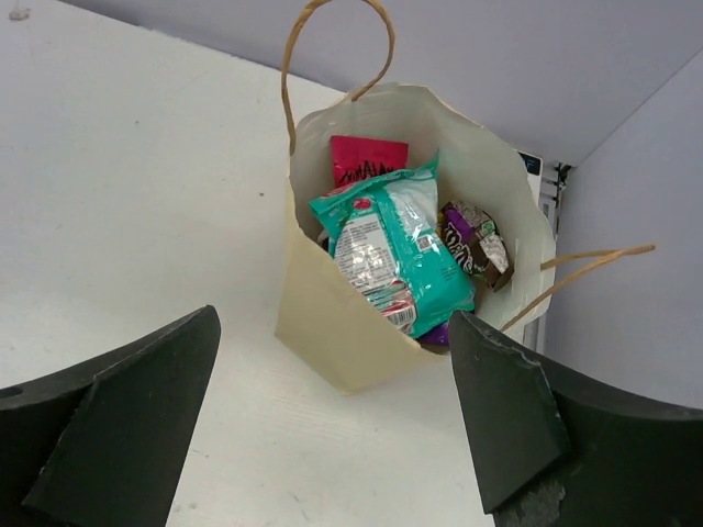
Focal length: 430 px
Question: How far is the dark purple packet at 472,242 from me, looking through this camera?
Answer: 37.4 centimetres, roughly.

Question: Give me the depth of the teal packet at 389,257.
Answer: 36.4 centimetres or so.

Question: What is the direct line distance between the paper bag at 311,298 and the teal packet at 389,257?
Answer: Roughly 7.6 centimetres.

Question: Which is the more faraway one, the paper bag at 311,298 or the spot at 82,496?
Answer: The paper bag at 311,298 lies farther out.

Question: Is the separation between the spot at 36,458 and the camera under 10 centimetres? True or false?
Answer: True

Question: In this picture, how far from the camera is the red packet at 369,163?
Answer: The camera is 38.9 centimetres from the red packet at 369,163.

